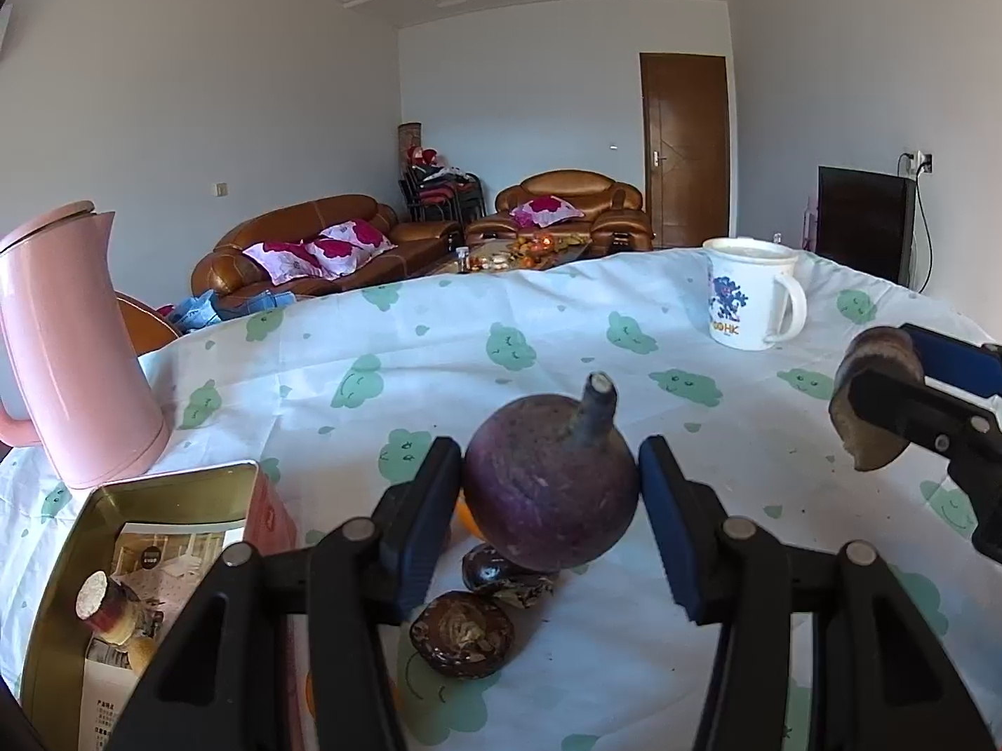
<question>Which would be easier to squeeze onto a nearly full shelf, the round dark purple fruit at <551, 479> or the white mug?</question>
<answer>The round dark purple fruit.</answer>
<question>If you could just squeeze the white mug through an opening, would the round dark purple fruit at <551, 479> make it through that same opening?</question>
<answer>Yes.</answer>
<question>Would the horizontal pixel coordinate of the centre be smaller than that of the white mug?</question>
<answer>Yes.</answer>
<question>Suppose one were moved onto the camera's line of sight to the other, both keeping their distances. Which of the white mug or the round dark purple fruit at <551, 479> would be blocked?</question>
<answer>The white mug.</answer>
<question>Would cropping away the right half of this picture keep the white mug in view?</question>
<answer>No.</answer>
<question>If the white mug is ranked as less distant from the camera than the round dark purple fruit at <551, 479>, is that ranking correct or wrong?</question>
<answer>Wrong.</answer>
